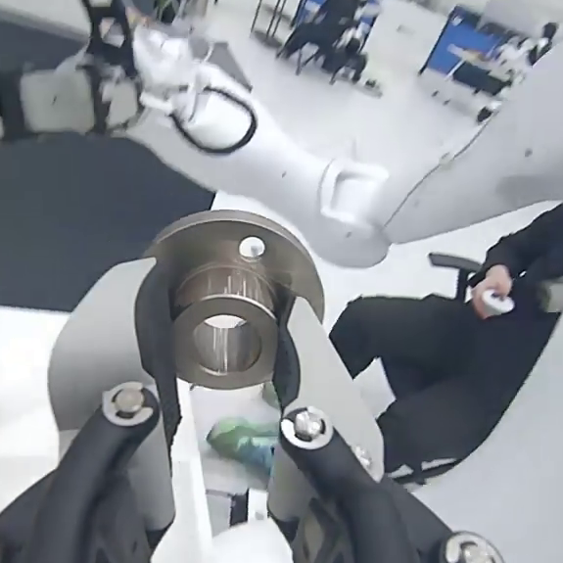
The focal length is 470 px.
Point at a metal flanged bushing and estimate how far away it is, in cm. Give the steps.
Pixel: (237, 270)
Opposite edges: (221, 212), (262, 382)
Span in the image = sqrt((262 - 221)^2 + (382 - 212)^2) = 175 px
Actual span: about 5.1 cm
Distance from the camera = focal length * actual span / span in the image = 470 * 5.1 / 175 = 13.7 cm
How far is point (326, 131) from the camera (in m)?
4.466
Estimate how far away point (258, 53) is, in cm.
528.1
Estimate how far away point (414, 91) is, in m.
6.369
